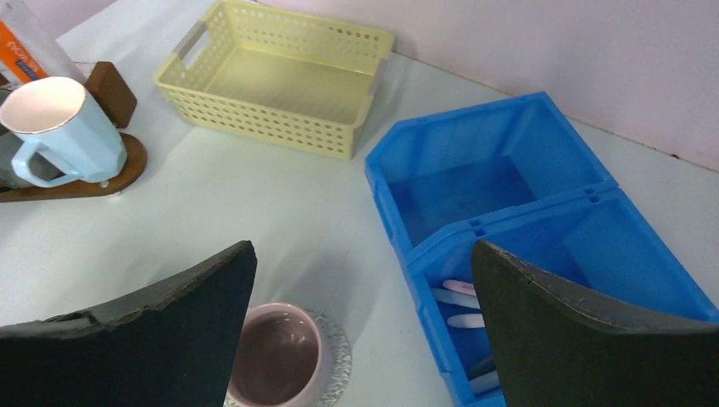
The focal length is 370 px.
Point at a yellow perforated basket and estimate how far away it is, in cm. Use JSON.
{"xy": [278, 82], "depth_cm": 60.5}
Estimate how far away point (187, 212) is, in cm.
47.8
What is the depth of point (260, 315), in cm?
34.3
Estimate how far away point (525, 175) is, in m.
0.511
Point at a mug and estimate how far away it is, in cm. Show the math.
Position in the image: (53, 116)
Edge pixels: (47, 77), (75, 179)
Apparent span = √((75 - 47)² + (179 - 77)²) = 106 px
True span ≈ 11.6 cm
Depth = focal length × true span / apparent span = 370 × 11.6 / 106 = 40.5 cm
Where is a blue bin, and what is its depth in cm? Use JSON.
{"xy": [482, 163], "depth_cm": 52.9}
